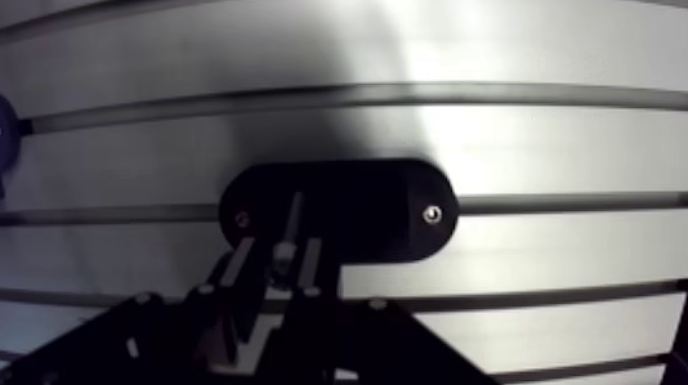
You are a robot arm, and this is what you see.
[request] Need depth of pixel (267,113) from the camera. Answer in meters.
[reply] 0.209 meters.
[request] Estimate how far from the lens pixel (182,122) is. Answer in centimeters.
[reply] 21.2 centimeters.
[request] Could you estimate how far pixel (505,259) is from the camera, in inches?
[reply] 8.7 inches.
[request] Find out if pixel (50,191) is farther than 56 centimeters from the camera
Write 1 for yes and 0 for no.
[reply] 0
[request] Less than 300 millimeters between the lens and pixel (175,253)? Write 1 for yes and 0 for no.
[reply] 1
